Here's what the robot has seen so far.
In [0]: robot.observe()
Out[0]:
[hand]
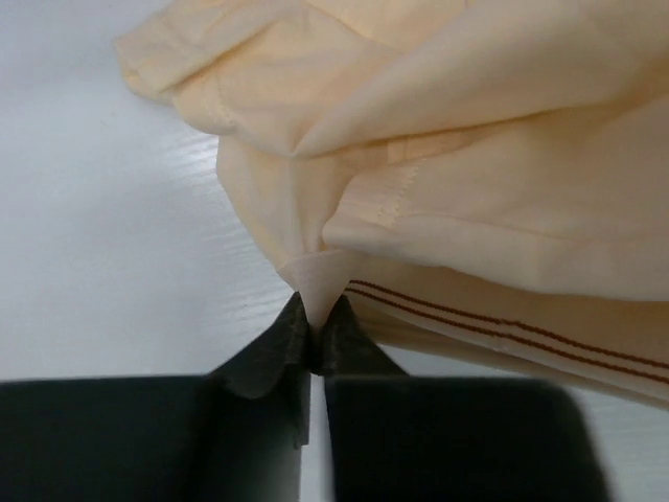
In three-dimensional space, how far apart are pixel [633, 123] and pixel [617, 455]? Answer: The vector from pixel [633, 123] to pixel [617, 455] has a length of 0.128 meters.
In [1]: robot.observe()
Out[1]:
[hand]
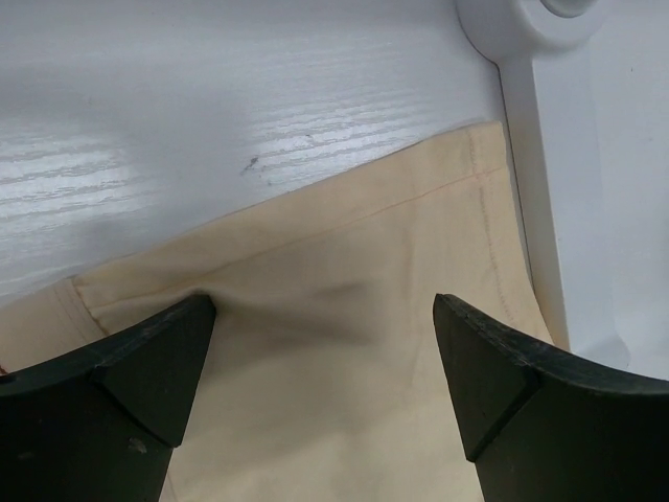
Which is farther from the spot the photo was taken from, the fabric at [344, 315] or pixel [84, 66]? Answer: Between the fabric at [344, 315] and pixel [84, 66], the one lying at greater depth is the fabric at [344, 315].
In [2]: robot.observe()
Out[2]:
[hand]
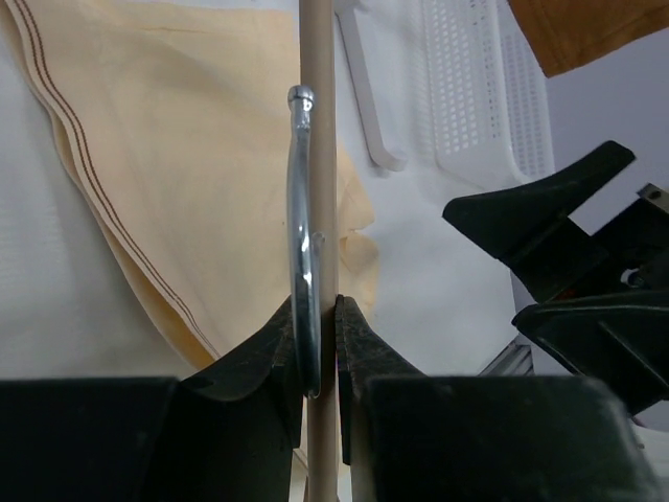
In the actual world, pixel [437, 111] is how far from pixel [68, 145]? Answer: A string stretched from pixel [437, 111] to pixel [68, 145] would measure 0.460 meters.
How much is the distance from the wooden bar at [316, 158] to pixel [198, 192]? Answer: The Euclidean distance from the wooden bar at [316, 158] to pixel [198, 192] measures 0.153 meters.
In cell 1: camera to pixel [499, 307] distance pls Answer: The distance from the camera to pixel [499, 307] is 0.202 meters.
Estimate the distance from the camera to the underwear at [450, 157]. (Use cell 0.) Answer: Seen from the camera, the underwear at [450, 157] lies at a depth of 0.122 meters.
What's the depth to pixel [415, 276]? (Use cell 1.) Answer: The depth of pixel [415, 276] is 0.182 meters.
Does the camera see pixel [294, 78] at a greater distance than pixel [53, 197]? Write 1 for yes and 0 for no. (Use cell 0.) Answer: 0
